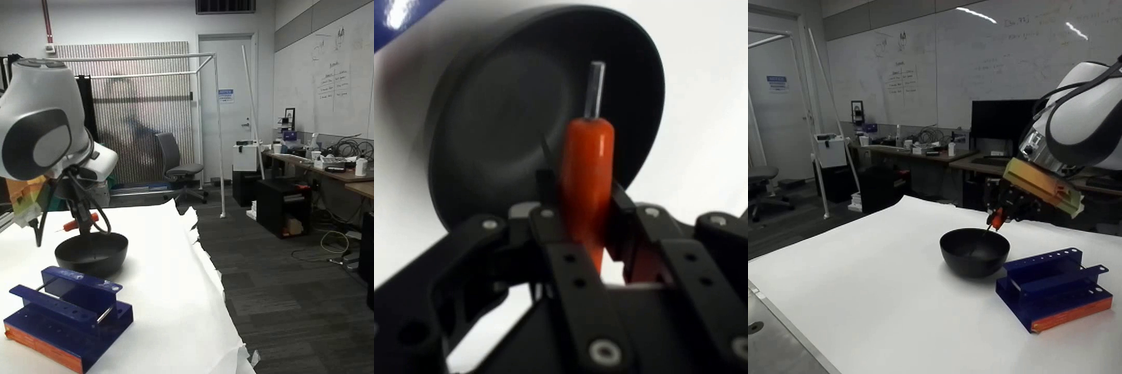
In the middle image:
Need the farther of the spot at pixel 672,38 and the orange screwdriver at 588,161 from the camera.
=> The spot at pixel 672,38.
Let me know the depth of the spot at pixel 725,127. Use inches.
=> About 19.0 in.
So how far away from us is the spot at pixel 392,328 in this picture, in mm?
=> About 75 mm.
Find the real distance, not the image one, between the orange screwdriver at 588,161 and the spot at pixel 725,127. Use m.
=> About 0.396 m.
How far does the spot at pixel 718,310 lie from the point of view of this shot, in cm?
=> About 8.3 cm.
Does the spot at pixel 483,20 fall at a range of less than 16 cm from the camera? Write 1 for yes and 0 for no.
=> 0
